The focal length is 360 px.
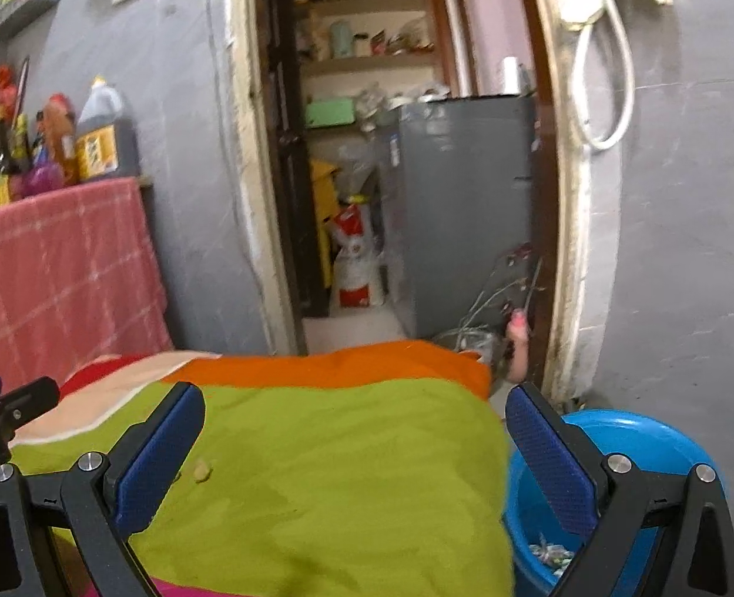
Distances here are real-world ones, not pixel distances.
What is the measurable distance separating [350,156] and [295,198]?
0.381 metres

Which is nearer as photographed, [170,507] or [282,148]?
[170,507]

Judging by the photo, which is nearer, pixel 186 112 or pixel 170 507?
pixel 170 507

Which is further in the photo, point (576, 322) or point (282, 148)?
point (282, 148)

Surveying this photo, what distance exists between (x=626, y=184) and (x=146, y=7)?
46.28 inches

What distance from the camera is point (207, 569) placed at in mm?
154

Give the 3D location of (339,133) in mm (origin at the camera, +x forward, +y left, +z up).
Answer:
(1704, 135, 839)

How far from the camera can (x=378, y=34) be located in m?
1.622

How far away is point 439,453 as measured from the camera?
23.1 centimetres

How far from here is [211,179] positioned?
0.664 metres

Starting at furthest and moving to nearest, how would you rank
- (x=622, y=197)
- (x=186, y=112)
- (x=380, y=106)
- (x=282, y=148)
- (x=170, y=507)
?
(x=380, y=106)
(x=282, y=148)
(x=622, y=197)
(x=186, y=112)
(x=170, y=507)

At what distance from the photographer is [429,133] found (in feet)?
3.251

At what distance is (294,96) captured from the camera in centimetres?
136.9

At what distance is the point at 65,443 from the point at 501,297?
1.165m

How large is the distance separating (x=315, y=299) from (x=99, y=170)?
1174 millimetres

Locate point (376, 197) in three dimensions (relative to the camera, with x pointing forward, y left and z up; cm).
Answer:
(166.2, -4.6, 47.6)

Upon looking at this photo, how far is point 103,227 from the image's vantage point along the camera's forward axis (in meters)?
0.482

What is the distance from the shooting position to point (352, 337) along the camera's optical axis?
58.41 inches

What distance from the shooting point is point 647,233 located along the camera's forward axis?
0.613 m

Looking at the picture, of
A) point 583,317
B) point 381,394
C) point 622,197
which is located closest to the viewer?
point 381,394

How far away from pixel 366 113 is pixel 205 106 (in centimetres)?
123.1

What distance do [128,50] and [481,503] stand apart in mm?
958

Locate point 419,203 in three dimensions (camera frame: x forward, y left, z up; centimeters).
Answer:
(106.9, -16.1, 28.9)
